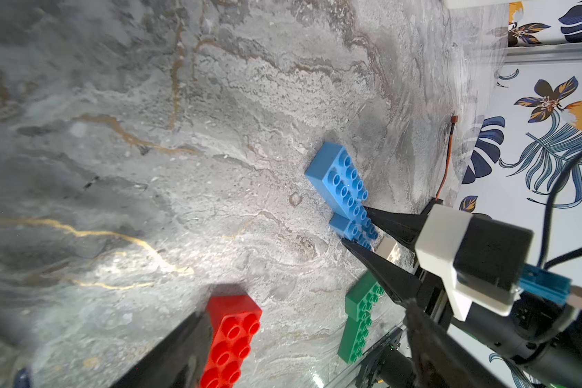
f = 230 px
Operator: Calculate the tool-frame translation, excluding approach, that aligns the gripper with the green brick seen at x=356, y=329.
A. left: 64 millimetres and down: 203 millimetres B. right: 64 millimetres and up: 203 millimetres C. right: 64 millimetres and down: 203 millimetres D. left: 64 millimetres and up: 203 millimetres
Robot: C
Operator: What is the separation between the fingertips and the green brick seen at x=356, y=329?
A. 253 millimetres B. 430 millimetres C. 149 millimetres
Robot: A
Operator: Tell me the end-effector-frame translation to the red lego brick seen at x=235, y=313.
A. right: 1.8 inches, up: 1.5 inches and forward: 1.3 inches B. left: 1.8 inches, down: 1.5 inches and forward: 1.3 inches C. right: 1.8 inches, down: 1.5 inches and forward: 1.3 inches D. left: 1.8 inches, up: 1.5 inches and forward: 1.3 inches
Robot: B
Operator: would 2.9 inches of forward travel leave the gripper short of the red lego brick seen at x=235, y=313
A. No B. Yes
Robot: A
